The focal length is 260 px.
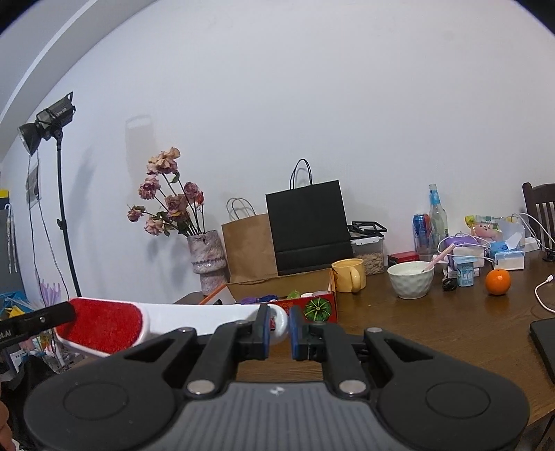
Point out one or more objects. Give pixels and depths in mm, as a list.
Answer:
- white bowl [410, 279]: 524 mm
- light stand [62, 208]: 839 mm
- open cardboard box [294, 288]: 763 mm
- brown paper bag [248, 245]: 950 mm
- black bag [308, 226]: 840 mm
- yellow mug [348, 276]: 696 mm

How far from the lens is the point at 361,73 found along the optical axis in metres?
0.797

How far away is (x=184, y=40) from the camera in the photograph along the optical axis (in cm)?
92.5

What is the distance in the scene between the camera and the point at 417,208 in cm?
84.5

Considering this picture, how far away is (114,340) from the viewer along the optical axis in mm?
157

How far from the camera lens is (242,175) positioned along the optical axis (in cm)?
97.9

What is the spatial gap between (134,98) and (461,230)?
5.423 ft

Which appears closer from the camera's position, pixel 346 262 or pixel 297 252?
pixel 346 262

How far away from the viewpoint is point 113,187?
1.153 m

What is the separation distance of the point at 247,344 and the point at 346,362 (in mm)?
37

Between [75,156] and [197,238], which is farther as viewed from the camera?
[75,156]

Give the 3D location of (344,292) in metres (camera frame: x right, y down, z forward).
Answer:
(0.186, 0.119, 0.713)

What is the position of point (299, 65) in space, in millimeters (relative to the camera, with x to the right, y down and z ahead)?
(85, -745, 845)

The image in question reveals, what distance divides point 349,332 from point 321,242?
1.332 feet

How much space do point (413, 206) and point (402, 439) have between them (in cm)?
95.8

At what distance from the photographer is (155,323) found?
160 mm

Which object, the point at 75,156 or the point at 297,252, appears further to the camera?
the point at 75,156

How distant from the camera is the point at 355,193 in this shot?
0.893 meters
